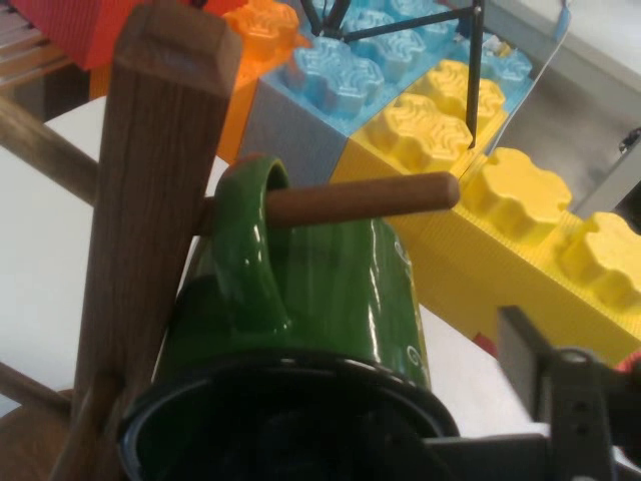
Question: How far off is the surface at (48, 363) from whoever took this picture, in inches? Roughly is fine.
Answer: 15 inches.

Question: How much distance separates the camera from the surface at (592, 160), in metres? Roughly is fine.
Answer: 2.35 metres.

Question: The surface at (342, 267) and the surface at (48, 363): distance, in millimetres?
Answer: 298 millimetres.

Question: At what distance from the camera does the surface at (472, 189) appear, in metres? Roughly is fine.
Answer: 0.86 metres.

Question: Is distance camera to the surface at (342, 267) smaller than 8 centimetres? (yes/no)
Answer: No.

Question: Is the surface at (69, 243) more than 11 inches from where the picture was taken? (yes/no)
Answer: Yes.

